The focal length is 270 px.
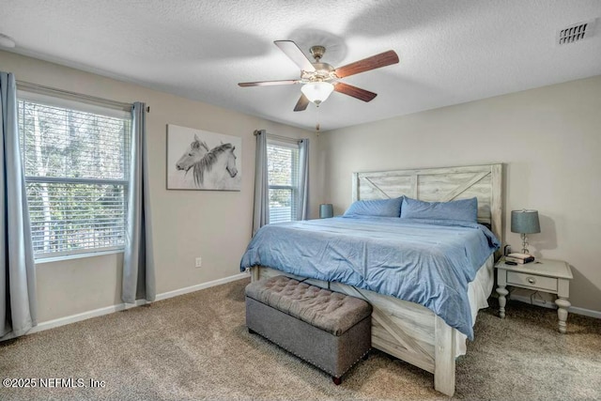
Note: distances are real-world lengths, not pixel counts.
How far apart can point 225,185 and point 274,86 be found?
1.51 meters

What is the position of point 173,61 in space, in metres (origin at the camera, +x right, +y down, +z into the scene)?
(-1.17, -1.28, 2.52)

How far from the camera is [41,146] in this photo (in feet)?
8.19

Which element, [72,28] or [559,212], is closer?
[72,28]

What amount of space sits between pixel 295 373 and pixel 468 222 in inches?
96.5

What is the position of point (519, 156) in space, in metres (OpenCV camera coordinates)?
(2.56, -0.51, 3.19)

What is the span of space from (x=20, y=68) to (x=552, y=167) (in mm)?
5284

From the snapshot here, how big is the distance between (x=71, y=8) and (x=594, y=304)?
5.15 m

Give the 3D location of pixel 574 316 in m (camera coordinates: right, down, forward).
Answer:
(2.80, 1.18, 2.81)

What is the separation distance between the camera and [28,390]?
1735mm

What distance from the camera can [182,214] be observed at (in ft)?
11.3

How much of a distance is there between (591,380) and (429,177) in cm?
253

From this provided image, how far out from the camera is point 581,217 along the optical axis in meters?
2.84

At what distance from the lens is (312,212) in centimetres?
524

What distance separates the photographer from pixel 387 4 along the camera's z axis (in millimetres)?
1750

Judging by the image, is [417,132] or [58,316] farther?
[417,132]

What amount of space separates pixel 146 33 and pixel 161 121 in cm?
131

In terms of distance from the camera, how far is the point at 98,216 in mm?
2828

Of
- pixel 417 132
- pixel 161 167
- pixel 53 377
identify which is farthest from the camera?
pixel 417 132

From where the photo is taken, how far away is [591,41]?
2.16 m

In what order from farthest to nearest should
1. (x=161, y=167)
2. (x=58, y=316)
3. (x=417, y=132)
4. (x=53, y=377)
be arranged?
(x=417, y=132) → (x=161, y=167) → (x=58, y=316) → (x=53, y=377)

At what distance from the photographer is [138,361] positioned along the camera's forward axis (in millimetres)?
2053

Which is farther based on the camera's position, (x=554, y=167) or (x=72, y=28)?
(x=554, y=167)
